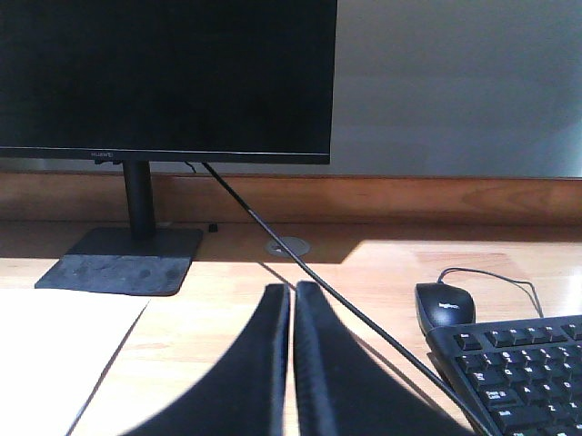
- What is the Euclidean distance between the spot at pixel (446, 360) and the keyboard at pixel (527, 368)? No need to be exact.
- around 7 cm
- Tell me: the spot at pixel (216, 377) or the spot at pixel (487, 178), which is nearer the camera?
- the spot at pixel (216, 377)
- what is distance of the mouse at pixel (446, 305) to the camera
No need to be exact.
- around 49 cm
